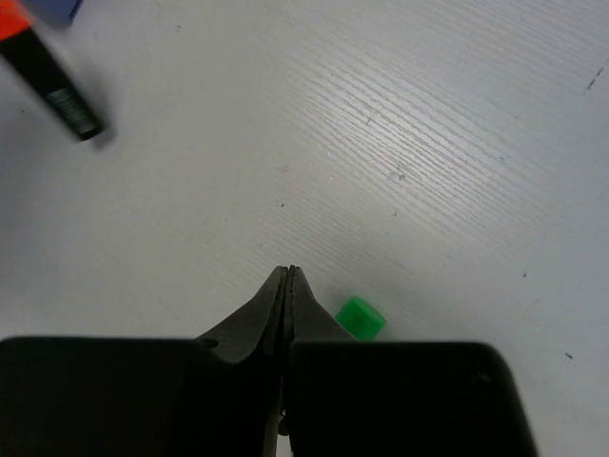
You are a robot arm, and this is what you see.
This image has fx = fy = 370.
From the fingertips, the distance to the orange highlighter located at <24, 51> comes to 22 centimetres.
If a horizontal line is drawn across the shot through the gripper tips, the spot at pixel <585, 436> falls below it.
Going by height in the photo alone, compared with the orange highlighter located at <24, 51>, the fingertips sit lower.
